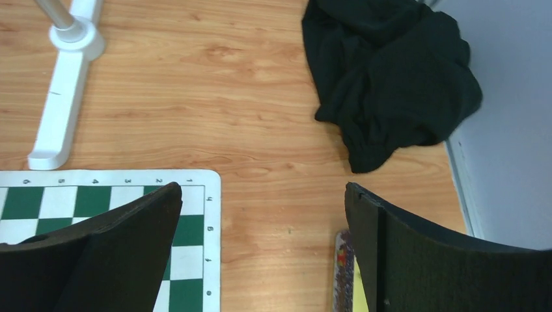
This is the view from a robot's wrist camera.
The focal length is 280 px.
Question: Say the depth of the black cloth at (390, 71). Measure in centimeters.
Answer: 34.6 cm

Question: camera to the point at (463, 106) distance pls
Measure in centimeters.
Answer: 36.2 cm

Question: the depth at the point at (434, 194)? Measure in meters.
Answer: 0.418 m

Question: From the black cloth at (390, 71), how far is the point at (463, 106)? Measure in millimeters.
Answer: 111 mm

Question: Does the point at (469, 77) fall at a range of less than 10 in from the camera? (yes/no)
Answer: no

